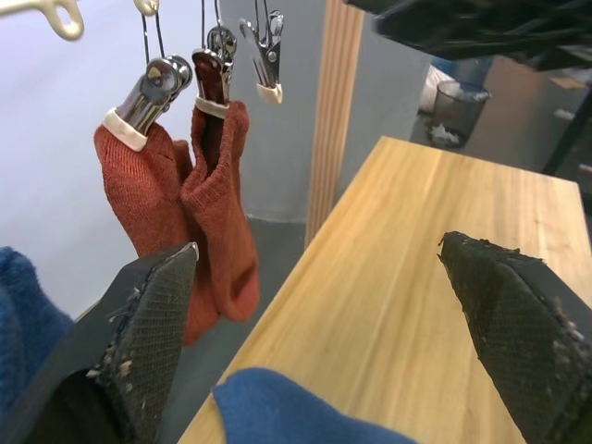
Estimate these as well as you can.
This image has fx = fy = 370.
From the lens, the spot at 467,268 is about 92 millimetres away.
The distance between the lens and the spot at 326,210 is 585 millimetres.
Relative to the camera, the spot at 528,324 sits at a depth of 69 millimetres.
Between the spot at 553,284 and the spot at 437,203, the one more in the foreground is the spot at 553,284.
